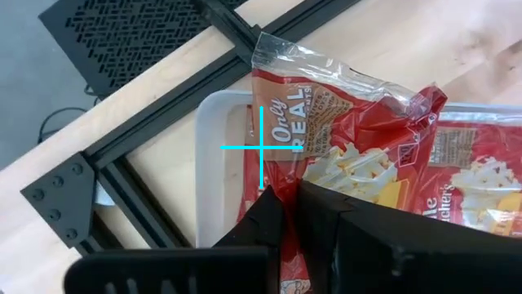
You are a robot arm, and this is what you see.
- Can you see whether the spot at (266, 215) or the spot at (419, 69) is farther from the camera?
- the spot at (419, 69)
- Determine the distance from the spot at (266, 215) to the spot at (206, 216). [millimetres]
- 188 mm
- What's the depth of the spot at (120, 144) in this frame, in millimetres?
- 240 mm
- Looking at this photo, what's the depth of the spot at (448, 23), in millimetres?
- 238 mm
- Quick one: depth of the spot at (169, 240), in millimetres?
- 233 mm
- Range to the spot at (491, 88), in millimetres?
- 247 mm
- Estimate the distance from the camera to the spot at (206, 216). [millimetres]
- 249 mm
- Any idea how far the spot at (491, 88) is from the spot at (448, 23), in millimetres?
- 75 mm
